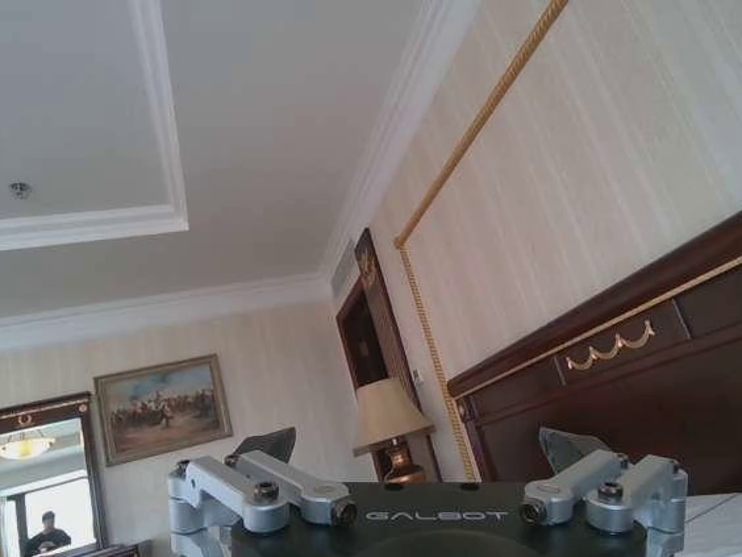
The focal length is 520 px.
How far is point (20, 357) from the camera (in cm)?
341.5
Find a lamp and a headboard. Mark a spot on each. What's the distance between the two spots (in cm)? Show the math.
Lamp: at (390, 415), depth: about 256.5 cm
Headboard: at (687, 362), depth: about 119.8 cm
Difference in the image plane: about 80.0 cm
Depth difference = 256.5 - 119.8 = 136.7 cm
Total distance = sqrt(difference in the image plane^2 + depth difference^2) = sqrt(80.0^2 + 136.7^2) = 158.4 cm
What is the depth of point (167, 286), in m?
3.677
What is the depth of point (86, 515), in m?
3.206
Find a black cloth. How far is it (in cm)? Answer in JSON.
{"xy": [55, 536], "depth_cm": 312.5}
